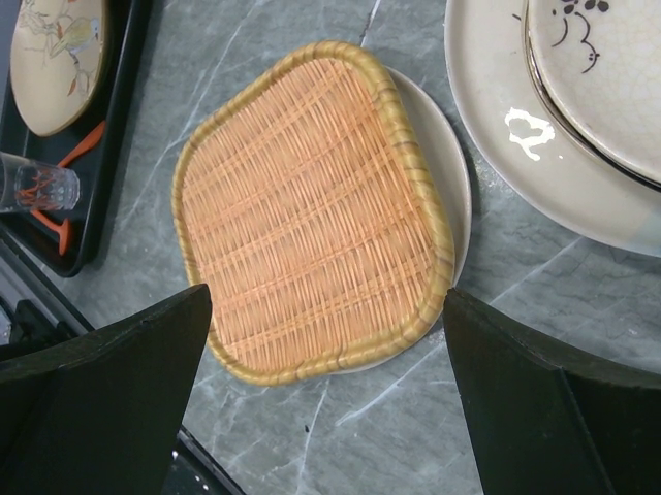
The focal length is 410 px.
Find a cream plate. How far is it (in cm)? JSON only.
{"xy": [609, 72], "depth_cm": 13.8}
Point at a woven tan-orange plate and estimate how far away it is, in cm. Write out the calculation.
Position in the image: (310, 268)
Endpoints: (264, 73), (354, 369)
Size in the image = √((354 - 264)² + (369 - 73)²) = 309 px
Actual size ≈ 20.0 cm
Depth = focal length × actual size / size in the image = 410 × 20.0 / 309 = 26.5 cm
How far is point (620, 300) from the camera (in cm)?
19.7
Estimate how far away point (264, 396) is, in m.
0.313
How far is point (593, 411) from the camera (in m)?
0.060
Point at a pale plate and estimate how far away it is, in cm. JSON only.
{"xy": [452, 174], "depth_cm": 23.1}
